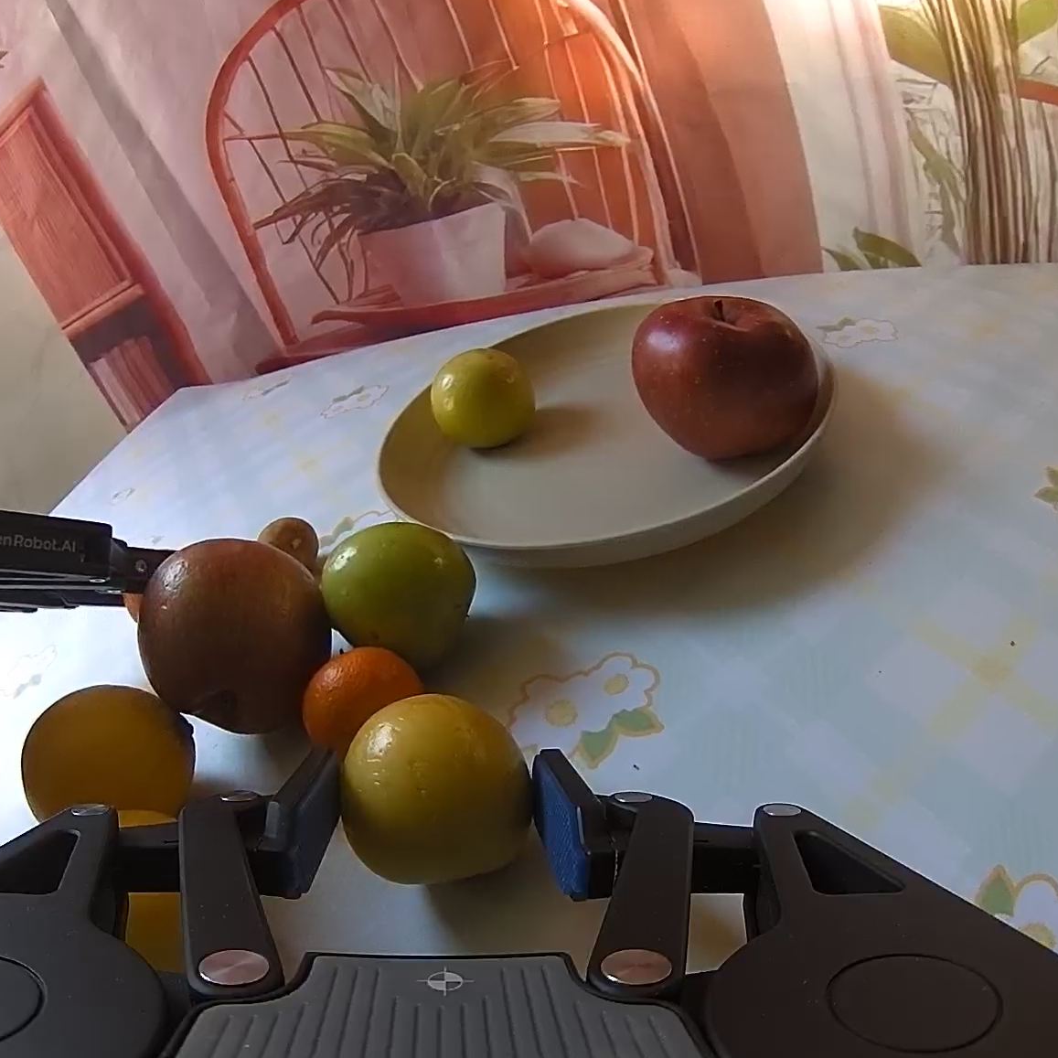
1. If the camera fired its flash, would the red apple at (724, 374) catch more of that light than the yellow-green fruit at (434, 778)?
no
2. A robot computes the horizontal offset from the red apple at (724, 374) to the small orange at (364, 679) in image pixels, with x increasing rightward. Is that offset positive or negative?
negative
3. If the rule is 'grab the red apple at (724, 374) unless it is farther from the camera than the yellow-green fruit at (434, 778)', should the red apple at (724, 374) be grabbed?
no
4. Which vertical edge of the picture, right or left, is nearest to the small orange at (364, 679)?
left
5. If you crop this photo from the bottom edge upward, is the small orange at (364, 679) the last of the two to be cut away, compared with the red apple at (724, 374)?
no
